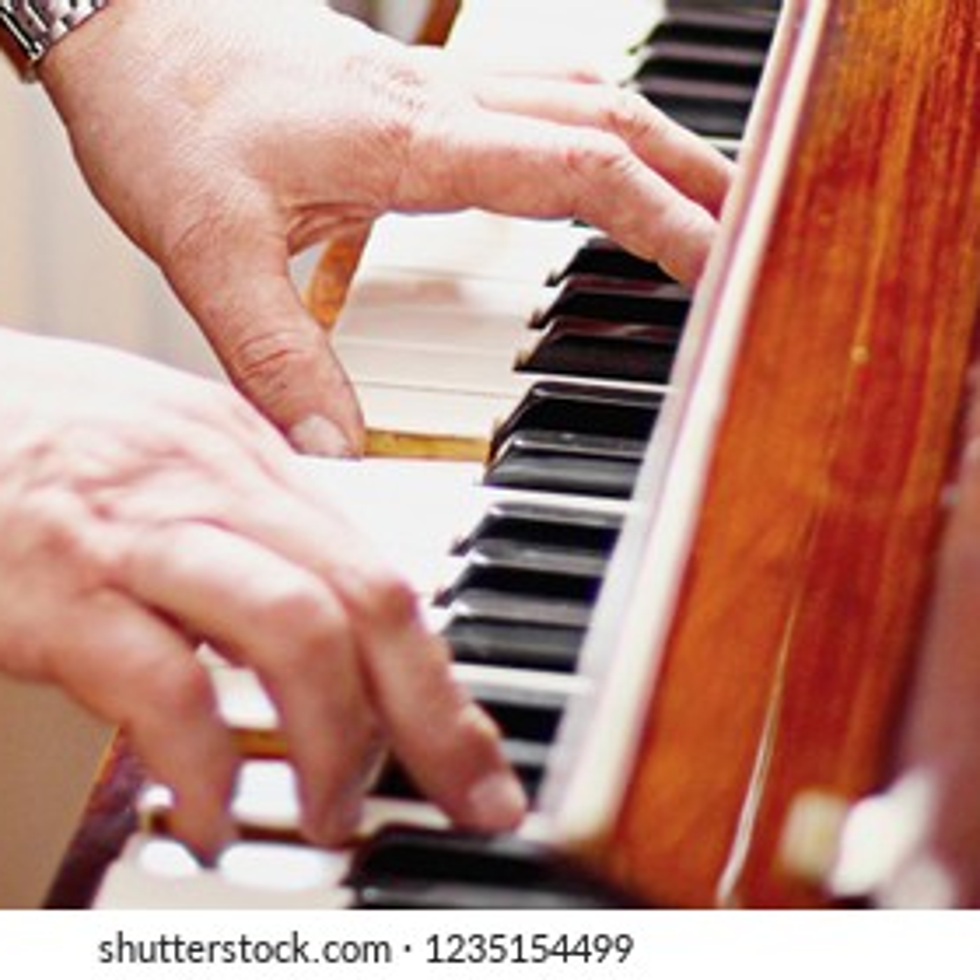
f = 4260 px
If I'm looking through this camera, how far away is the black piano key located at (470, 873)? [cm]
approximately 108.3 cm

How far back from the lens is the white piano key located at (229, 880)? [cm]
approximately 110.2 cm

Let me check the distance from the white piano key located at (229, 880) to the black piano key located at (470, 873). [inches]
approximately 2.6 in

